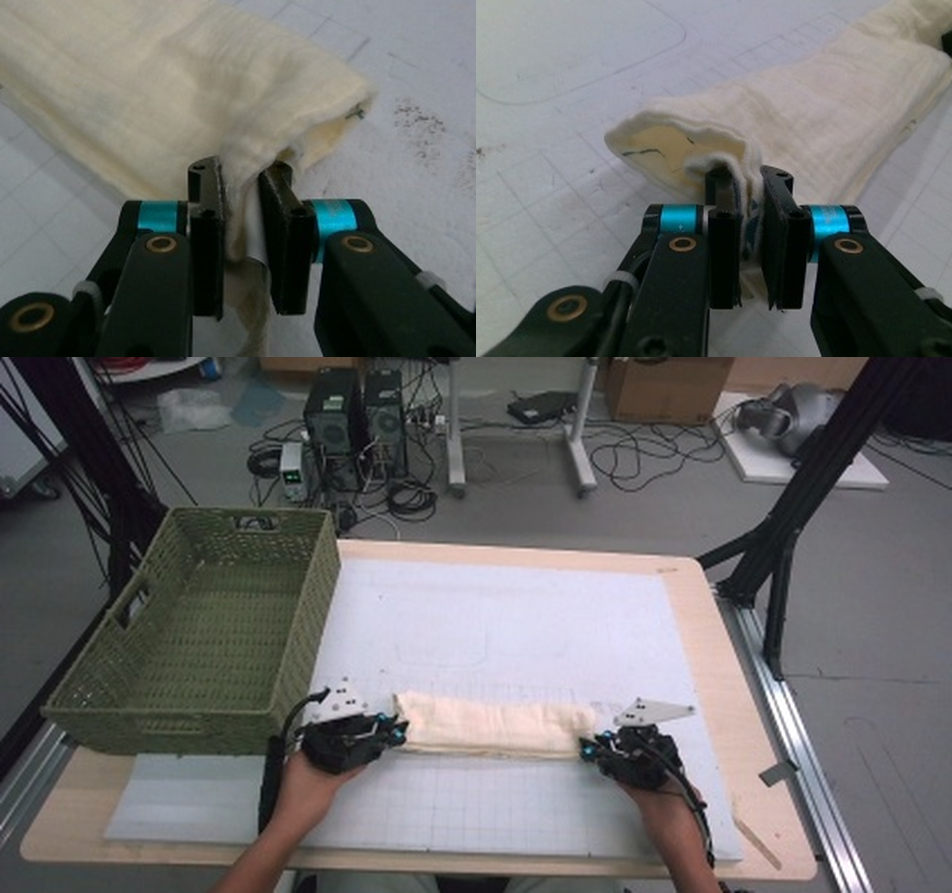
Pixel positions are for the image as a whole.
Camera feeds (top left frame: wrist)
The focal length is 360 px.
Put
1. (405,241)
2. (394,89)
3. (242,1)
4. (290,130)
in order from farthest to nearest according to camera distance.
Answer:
1. (242,1)
2. (394,89)
3. (405,241)
4. (290,130)

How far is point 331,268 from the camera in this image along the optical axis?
0.223 ft

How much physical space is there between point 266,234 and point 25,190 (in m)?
0.090

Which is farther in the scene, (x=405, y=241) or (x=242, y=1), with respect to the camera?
(x=242, y=1)

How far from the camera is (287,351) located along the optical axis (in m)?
0.101

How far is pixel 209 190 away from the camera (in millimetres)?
80

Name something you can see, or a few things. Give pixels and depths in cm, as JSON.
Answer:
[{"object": "cloth", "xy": [129, 84], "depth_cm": 11.2}]

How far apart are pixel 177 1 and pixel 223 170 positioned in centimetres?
7.5

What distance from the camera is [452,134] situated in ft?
0.440

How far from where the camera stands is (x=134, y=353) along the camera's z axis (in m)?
0.045

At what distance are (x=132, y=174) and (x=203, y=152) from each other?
22mm

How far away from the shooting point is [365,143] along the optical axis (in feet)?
0.433

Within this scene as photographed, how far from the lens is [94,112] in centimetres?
10.6

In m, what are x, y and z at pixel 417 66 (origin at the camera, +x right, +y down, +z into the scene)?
(0.070, -0.044, 0.149)

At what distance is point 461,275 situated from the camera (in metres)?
0.112

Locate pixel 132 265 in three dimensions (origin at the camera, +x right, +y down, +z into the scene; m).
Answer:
(-0.018, 0.015, 0.059)

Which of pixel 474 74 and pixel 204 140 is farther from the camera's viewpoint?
pixel 474 74

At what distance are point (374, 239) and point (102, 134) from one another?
7.8cm
